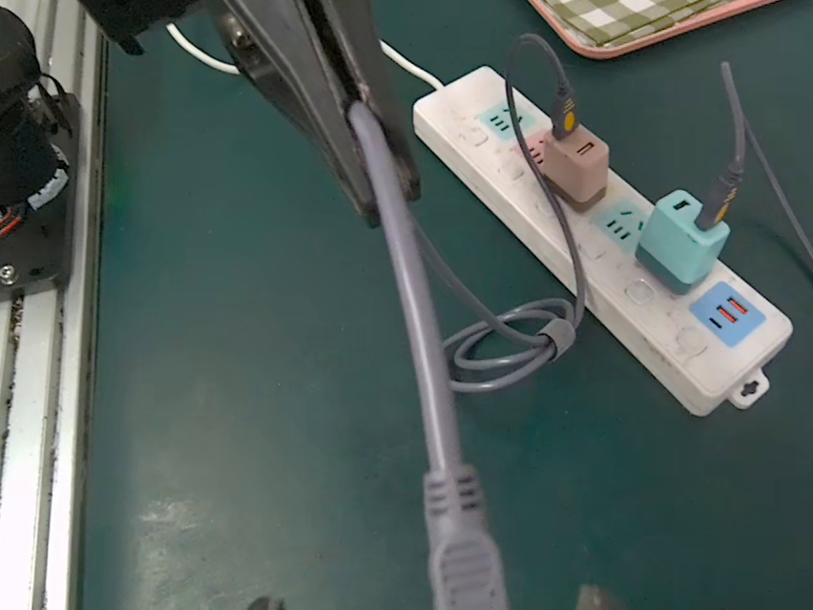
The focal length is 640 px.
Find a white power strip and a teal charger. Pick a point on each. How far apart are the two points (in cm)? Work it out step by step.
White power strip: at (700, 337), depth: about 39.2 cm
Teal charger: at (676, 249), depth: about 38.8 cm
Difference in the image plane: about 5.3 cm
Depth difference = 39.2 - 38.8 = 0.4 cm
Distance = sqrt(difference in the image plane^2 + depth difference^2) = sqrt(5.3^2 + 0.4^2) = 5.3 cm
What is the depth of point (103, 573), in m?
0.350
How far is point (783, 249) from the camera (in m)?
0.474
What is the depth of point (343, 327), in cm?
43.7
